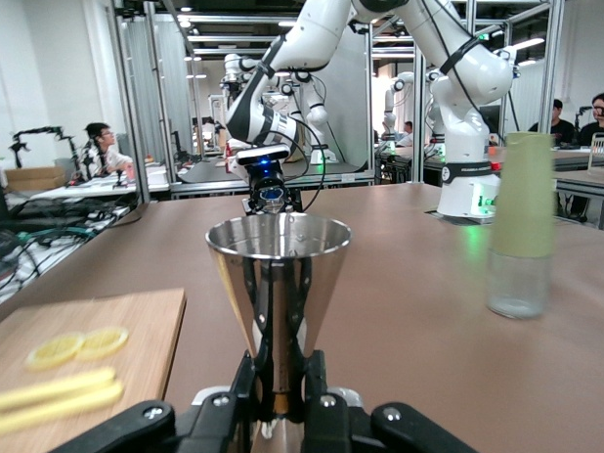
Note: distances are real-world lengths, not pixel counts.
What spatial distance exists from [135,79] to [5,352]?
1.226 meters

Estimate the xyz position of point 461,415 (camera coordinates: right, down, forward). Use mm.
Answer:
(140, 166, 326)

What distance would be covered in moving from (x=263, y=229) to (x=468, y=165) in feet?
3.058

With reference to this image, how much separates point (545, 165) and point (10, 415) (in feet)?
1.968

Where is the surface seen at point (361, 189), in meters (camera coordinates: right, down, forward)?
(0.249, -0.156, 1.592)

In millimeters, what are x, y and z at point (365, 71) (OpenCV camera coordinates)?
(376, -917, 2244)

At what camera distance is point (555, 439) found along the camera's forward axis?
0.971ft

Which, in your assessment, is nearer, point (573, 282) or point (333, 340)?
point (333, 340)

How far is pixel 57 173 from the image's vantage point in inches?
93.16

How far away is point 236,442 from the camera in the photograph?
0.360ft

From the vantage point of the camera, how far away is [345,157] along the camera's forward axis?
2762 millimetres

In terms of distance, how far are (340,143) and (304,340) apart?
9.177 ft

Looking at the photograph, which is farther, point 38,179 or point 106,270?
point 38,179

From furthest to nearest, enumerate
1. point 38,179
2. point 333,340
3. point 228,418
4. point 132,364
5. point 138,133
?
point 38,179
point 138,133
point 333,340
point 132,364
point 228,418

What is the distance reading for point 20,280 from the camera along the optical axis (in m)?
0.724

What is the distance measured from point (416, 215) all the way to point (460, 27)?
0.478 meters

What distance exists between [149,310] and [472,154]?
0.824 metres

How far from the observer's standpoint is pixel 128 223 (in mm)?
1175

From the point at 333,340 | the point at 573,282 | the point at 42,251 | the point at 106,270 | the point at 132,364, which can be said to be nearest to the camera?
the point at 132,364

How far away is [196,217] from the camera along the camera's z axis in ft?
4.011

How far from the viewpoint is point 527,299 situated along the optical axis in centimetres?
47.4

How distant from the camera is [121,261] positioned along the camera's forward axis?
81.1 cm

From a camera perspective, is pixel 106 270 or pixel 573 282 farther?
pixel 106 270
